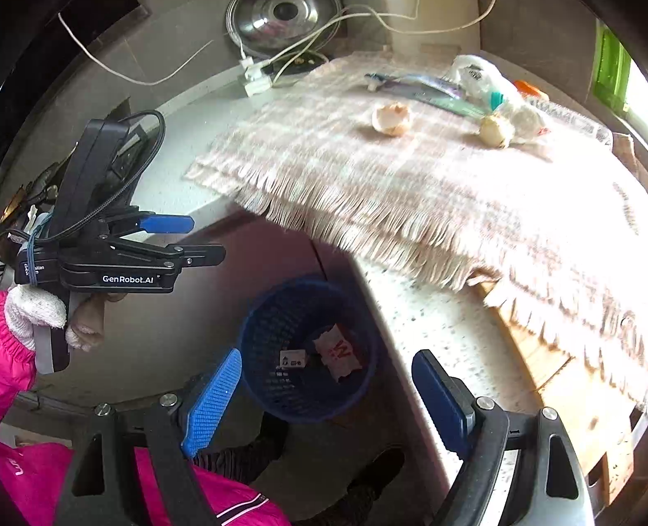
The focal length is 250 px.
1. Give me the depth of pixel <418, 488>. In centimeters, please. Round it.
About 53 centimeters from the camera.
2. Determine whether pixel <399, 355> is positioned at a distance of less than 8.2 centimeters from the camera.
No.
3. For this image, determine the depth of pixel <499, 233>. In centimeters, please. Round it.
I'd say 16 centimeters.
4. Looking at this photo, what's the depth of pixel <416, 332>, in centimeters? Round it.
About 16 centimeters.
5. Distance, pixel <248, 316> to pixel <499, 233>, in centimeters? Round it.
Estimated: 39 centimeters.
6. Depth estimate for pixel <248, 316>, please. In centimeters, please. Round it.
42 centimeters, roughly.
